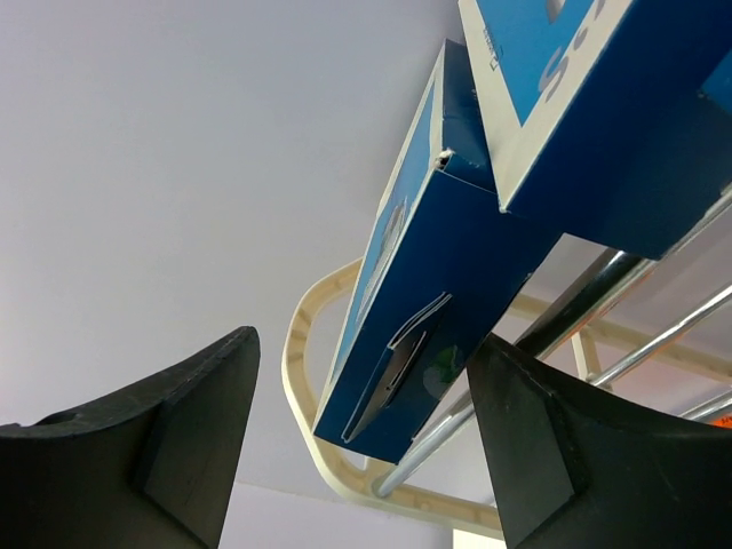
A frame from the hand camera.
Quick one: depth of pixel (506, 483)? 108 millimeters
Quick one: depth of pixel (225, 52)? 266 millimeters
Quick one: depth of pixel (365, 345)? 133 millimeters
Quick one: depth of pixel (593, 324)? 378 millimeters
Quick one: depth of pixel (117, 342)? 516 millimeters
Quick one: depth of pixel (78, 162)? 339 millimeters
